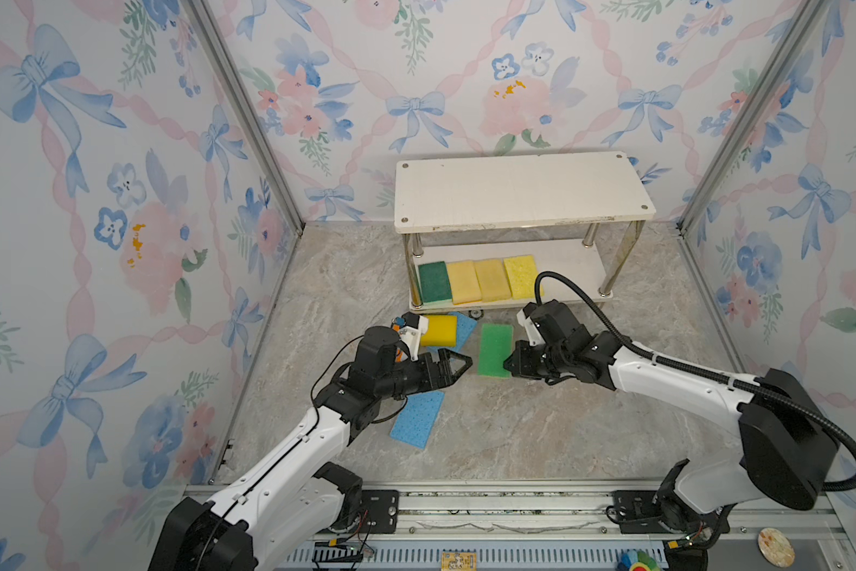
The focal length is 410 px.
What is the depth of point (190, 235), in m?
0.778
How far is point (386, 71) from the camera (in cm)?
92.5
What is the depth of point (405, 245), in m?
0.786
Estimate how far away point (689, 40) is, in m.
0.868
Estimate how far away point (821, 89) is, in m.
0.795
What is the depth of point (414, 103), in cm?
97.8
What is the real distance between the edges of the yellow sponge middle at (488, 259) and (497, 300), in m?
0.120
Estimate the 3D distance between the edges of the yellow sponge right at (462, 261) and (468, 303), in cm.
11.3
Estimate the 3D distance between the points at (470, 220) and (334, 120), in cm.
49.8
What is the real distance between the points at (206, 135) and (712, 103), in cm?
114.3
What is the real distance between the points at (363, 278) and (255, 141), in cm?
43.0
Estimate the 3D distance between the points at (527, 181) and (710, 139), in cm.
57.0
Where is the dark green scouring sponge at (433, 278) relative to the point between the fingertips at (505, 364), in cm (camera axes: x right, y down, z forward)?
-16.3, -17.7, 15.0
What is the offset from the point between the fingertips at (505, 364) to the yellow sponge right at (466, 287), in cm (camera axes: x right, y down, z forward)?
-8.3, -15.5, 13.5
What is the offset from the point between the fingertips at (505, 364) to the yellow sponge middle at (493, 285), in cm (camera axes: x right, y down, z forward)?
-1.5, -15.8, 14.0
